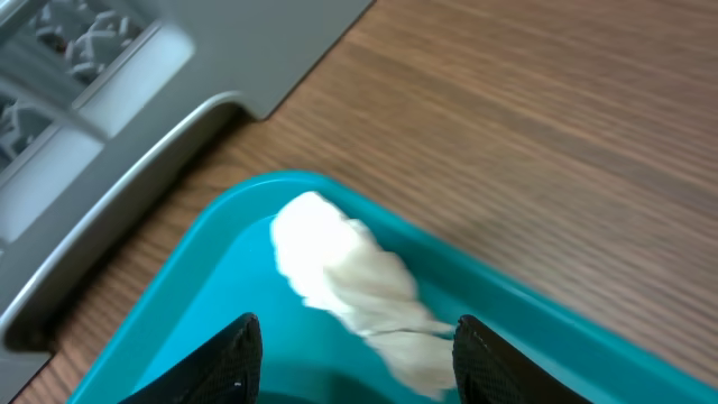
Input: Pick the white tissue as your reference: is the grey dish rack at pixel x=130, y=73 to the left or to the right in the frame? Return JSON.
Output: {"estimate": "left"}
Input: To land on the grey dish rack at pixel x=130, y=73, should the white tissue move up or down on screen? Return JSON.
Output: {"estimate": "up"}
